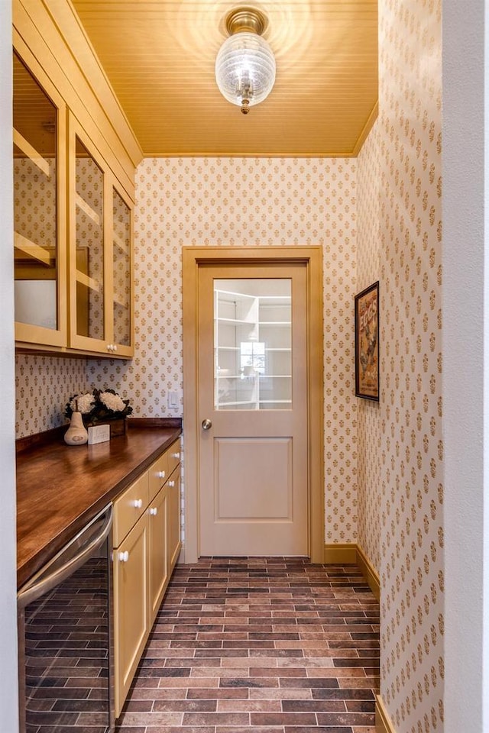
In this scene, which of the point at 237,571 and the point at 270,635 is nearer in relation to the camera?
the point at 270,635

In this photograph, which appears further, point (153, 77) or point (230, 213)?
point (230, 213)

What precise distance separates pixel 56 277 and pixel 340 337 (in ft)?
5.96

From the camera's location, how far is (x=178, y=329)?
8.96 ft

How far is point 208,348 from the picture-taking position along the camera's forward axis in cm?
279

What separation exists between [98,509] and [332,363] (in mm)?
1897

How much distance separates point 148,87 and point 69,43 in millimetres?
530

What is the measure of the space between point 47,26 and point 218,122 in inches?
43.2

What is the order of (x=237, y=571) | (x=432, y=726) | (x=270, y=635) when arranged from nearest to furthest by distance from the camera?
1. (x=432, y=726)
2. (x=270, y=635)
3. (x=237, y=571)

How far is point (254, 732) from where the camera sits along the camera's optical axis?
1429mm

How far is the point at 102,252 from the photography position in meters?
2.07

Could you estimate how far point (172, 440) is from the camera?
7.78 feet

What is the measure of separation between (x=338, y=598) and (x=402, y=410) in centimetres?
158

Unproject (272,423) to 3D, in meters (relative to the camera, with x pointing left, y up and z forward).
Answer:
(-0.20, -0.40, 2.79)

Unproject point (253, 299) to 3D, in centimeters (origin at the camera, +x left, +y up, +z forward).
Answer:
(-6, 47, 282)

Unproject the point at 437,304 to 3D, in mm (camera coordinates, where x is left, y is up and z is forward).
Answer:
(-498, 161, 1026)

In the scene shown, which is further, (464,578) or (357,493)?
(357,493)

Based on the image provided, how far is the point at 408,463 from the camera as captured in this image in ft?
3.95

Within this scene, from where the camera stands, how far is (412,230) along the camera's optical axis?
3.86 ft

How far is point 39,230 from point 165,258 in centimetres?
136

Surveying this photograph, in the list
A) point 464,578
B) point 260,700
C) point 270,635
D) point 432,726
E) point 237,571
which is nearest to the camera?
point 464,578

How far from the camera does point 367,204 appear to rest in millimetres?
2439

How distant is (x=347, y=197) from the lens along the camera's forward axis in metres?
2.71
